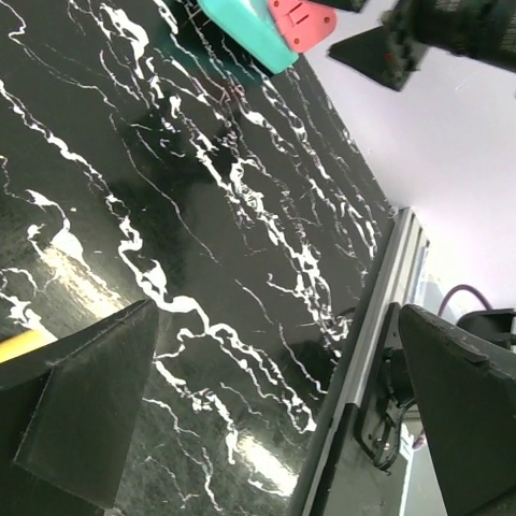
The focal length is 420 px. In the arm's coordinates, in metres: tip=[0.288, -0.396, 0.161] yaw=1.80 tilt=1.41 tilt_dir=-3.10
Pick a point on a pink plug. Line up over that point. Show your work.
Pink plug: pixel (305, 24)
Spot straight below the gripper: (84, 370)
Error right in the image ~ 0.109 m
Error up in the image ~ 0.353 m
Image right, in the arm's axes = (cos(yaw), sin(yaw)) = (cos(1.80), sin(1.80)) = (-0.227, 0.974)
Image up, in the arm's axes = (-sin(yaw), cos(yaw)) = (-0.974, -0.227)
Move = error right * image right + error up * image up = 0.109 * (-0.227, 0.974) + 0.353 * (-0.974, -0.227) = (-0.369, 0.026) m
Goal = tip + move = (0.288, -0.396) + (-0.369, 0.026) = (-0.081, -0.370) m
Length of the move = sqrt((-0.369)**2 + 0.026**2) = 0.370 m
Lined up to begin with (within 0.02 m)? 0.370 >= 0.02, so no
